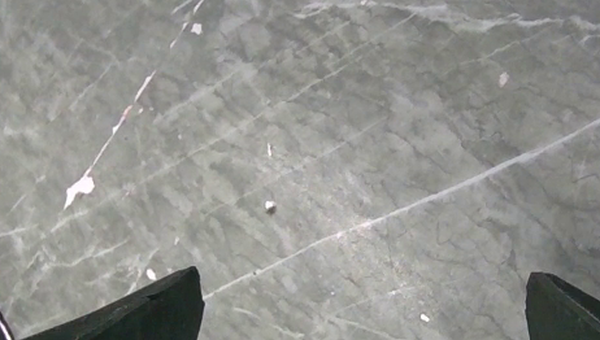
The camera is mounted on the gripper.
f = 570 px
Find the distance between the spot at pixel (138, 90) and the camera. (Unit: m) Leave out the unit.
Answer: 0.36
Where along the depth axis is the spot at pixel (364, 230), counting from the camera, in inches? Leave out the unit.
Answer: 10
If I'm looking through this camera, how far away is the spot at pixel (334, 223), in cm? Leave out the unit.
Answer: 27
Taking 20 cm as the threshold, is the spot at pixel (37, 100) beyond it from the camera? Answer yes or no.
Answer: Yes
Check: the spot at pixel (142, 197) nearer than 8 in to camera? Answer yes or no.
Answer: No
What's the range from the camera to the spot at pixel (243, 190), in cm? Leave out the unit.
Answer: 30
